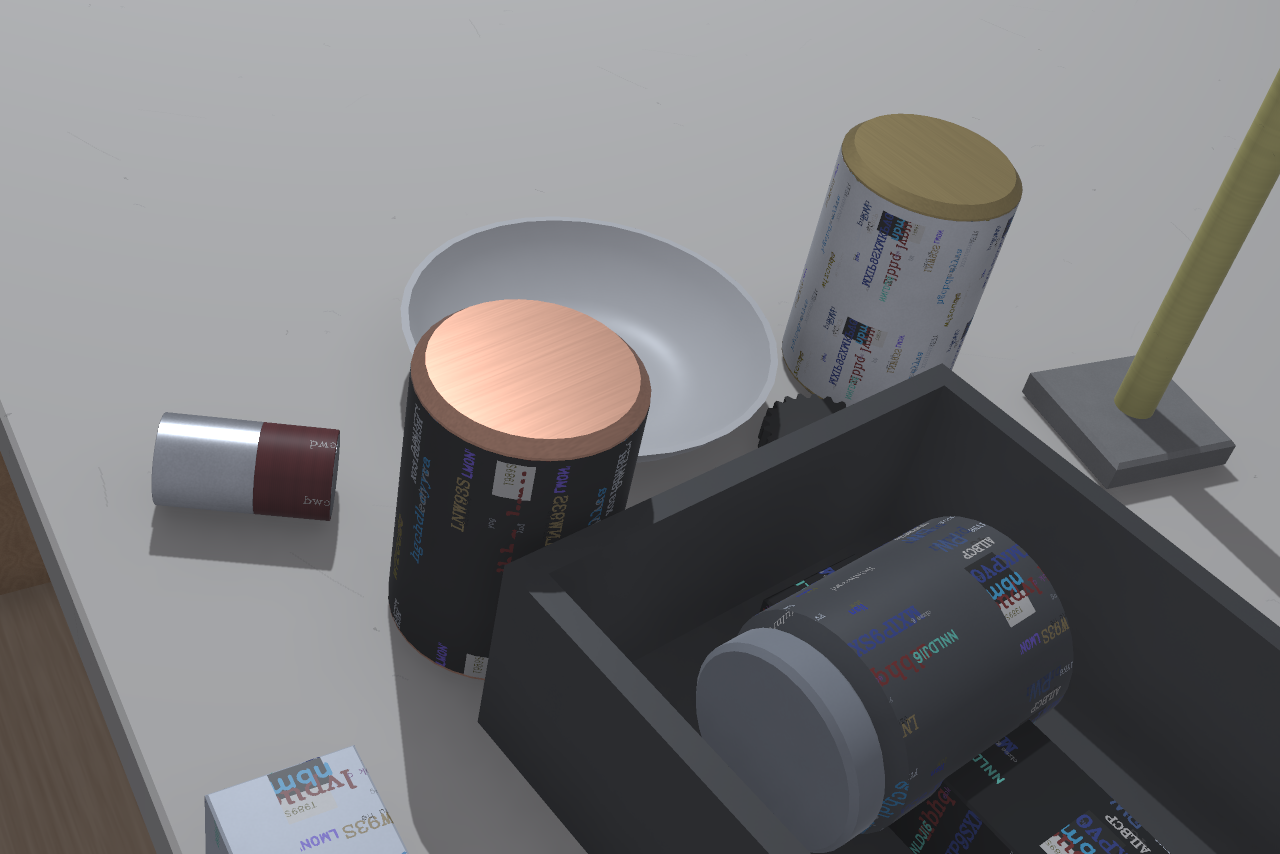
[INFO] depth to the can at 504,461 (centimeters): 44
[INFO] the battery at 245,466 camera distance (centimeters): 52
[INFO] point 758,365 vs point 628,675 nearer: point 628,675
[INFO] distance from camera to the jar at 885,678 (centimeters): 44
[INFO] depth of point 702,346 (centimeters): 65
[INFO] d_depth(point 186,104, point 1062,500) (centimeters): 21
[INFO] point 552,304 camera range (centimeters): 49
